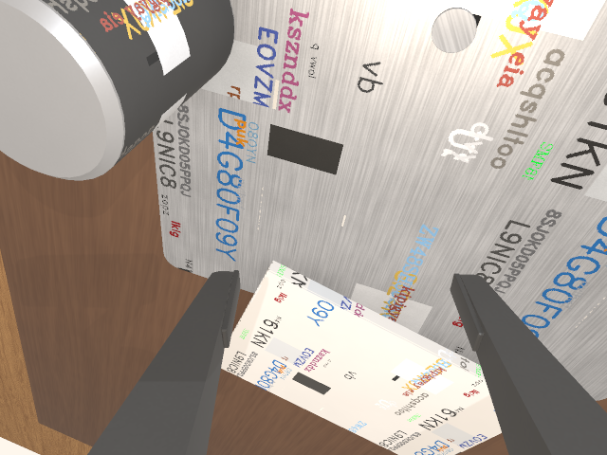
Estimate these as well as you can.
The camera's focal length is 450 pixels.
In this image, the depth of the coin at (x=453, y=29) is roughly 8.1 in.
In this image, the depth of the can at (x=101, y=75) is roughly 5.7 in.
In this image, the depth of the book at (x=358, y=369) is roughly 14.9 in.
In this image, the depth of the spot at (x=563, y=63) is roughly 8.0 in.
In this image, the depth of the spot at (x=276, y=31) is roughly 9.0 in.
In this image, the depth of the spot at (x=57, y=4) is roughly 5.5 in.
